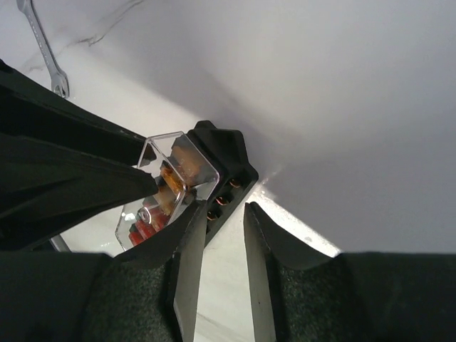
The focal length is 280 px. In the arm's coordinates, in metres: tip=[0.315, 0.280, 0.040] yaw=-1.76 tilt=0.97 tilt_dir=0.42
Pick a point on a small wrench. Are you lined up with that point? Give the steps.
Small wrench: at (59, 81)
Spot straight below the gripper: (227, 204)
Offset right in the image ~ -0.252 m
Offset up in the image ~ 0.097 m
Image right, in the arm's axes = (cos(yaw), sin(yaw)) = (cos(-1.76), sin(-1.76)) = (-0.188, -0.982)
Image up, in the arm's axes = (-sin(yaw), cos(yaw)) = (0.982, -0.188)
Move = offset right * image right + offset up * image up = -0.252 * (-0.188, -0.982) + 0.097 * (0.982, -0.188) = (0.143, 0.229) m
Target = tip + move = (0.315, 0.280) + (0.143, 0.229) = (0.458, 0.509) m
Distance to move = sqrt(0.143**2 + 0.229**2) = 0.270 m
Lined up (within 0.02 m)? 0.270 >= 0.02, so no
